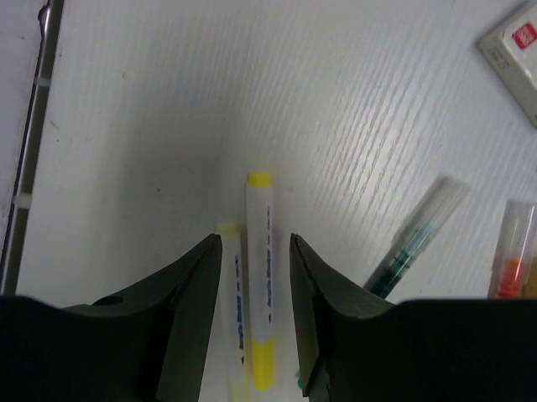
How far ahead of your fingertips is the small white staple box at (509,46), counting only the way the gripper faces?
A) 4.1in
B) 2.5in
B) 2.5in
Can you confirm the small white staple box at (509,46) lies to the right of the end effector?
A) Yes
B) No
A) Yes
